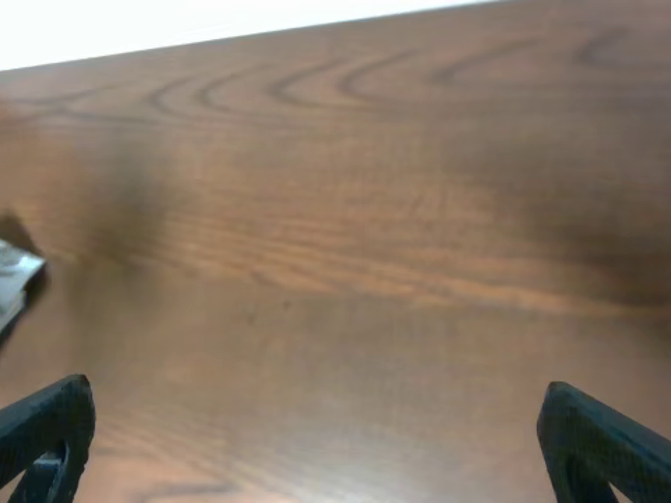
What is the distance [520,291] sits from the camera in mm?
374

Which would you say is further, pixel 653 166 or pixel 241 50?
pixel 241 50

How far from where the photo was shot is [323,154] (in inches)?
19.32

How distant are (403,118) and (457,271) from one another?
0.589 feet

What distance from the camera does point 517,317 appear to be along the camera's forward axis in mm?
366

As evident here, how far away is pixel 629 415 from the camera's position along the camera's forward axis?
0.319m

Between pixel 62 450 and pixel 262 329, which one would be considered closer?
pixel 62 450

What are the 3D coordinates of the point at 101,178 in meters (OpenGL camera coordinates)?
(-0.316, 0.099, -0.595)

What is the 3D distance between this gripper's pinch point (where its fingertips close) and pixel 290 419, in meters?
0.318

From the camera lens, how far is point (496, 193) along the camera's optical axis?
0.412 m

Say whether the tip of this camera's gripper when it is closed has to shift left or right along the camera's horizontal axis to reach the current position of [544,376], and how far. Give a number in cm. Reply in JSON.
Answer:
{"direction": "right", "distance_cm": 16.0}

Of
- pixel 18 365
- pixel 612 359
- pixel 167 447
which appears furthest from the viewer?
pixel 18 365

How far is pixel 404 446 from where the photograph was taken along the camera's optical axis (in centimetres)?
35.6

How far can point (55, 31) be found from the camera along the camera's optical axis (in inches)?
27.24

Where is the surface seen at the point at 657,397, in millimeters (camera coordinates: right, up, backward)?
(221, -100, -319)

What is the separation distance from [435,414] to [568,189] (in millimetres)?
219

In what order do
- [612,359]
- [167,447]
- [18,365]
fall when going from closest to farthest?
1. [612,359]
2. [167,447]
3. [18,365]

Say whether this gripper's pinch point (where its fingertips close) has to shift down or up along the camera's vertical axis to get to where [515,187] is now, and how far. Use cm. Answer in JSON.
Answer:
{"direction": "up", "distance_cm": 9.1}

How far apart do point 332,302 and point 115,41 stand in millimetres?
567

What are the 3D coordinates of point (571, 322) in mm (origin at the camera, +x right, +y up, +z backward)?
(179, -54, -353)

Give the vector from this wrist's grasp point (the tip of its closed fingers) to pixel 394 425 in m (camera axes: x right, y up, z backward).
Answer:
(0.051, -0.104, -0.269)

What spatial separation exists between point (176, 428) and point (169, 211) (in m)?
0.246

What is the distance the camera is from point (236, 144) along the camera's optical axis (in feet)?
1.763

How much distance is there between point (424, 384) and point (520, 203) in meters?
0.178

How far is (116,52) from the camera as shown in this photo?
703 mm

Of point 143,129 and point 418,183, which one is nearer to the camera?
point 418,183

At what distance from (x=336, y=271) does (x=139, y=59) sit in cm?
49.5
